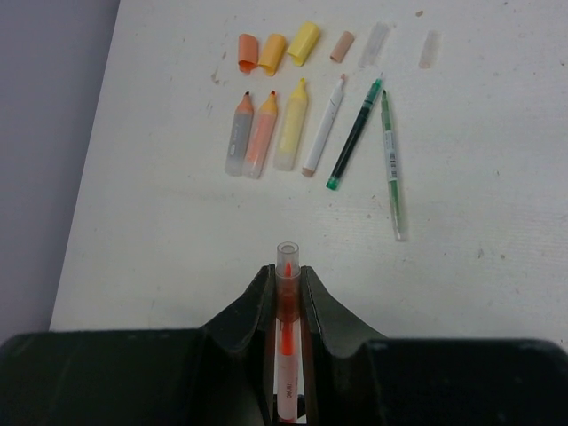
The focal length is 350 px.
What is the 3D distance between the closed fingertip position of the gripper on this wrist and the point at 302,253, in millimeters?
206

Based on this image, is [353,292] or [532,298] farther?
[353,292]

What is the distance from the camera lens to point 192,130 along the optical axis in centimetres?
47.8

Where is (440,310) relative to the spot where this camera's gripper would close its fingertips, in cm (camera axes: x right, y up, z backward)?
(12.2, -5.6, -12.9)

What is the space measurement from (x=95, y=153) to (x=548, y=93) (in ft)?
2.10

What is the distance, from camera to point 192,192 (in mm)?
457

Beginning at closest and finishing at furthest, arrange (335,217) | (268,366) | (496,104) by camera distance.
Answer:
(268,366)
(496,104)
(335,217)

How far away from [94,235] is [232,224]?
297 millimetres

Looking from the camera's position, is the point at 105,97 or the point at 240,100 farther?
the point at 105,97

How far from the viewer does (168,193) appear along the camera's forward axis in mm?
483

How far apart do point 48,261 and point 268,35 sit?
54.7cm

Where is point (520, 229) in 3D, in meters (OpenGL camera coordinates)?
(0.172, -0.008, -0.259)

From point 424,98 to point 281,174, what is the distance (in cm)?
16.1

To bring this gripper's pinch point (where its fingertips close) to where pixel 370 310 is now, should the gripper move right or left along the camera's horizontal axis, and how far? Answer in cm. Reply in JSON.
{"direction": "right", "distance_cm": 7.2}

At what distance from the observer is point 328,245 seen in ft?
1.12

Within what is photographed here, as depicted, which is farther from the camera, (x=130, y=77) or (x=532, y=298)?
(x=130, y=77)

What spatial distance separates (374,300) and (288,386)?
0.17 m

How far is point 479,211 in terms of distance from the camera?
0.905 ft

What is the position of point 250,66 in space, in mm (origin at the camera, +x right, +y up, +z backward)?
(-50, 189, -430)

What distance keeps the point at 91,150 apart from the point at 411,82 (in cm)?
55.1

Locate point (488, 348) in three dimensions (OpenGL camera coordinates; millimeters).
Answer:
(19, -12, -33)

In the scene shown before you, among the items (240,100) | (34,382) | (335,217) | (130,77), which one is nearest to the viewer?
(34,382)

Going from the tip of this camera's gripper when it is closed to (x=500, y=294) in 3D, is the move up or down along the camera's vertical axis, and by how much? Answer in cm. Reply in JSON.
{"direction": "down", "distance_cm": 3.9}

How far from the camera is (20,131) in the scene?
574 millimetres

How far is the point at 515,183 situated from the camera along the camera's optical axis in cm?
26.6

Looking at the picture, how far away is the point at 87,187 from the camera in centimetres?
60.3

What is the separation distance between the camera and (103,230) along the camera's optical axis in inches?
21.81
